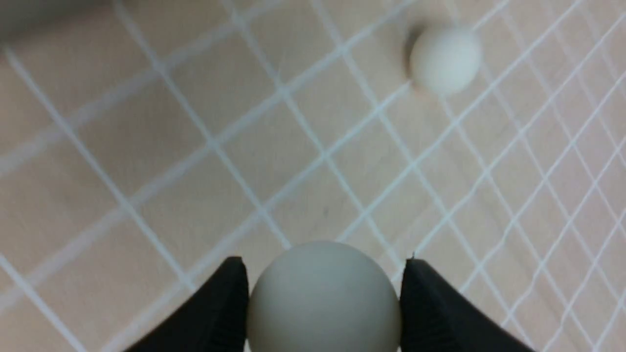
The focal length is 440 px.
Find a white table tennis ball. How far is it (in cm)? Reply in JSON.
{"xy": [324, 306], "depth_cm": 9.9}
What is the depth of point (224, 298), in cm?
9.2
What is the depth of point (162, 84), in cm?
21.8
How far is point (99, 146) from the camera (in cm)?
20.2
